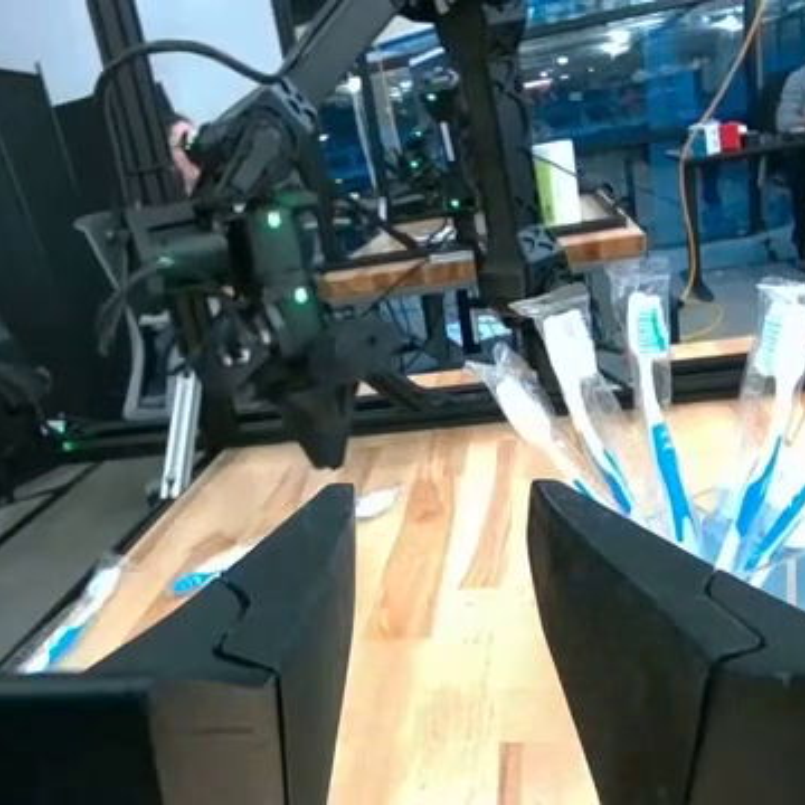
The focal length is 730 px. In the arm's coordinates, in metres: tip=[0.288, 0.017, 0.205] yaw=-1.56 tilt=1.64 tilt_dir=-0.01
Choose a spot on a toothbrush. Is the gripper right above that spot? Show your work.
Toothbrush: pixel (645, 302)
Spot straight below the gripper: below the image
Gap right in the image ≈ 0.111 m
Gap up in the image ≈ 0.245 m
Image right, in the arm's axes = (cos(yaw), sin(yaw)) = (cos(-1.56), sin(-1.56)) = (0.011, -1.000)
Image up, in the arm's axes = (-sin(yaw), cos(yaw)) = (1.000, 0.011)
Move = gap right × image right + gap up × image up = 0.111 × (0.011, -1.000) + 0.245 × (1.000, 0.011) = (0.246, -0.108) m
Goal = tip + move = (0.288, 0.017) + (0.246, -0.108) = (0.534, -0.091) m
Length of the move = √(0.246² + (-0.108)²) = 0.269 m
Lined up (within 0.02 m)? 0.269 ≥ 0.02, so no
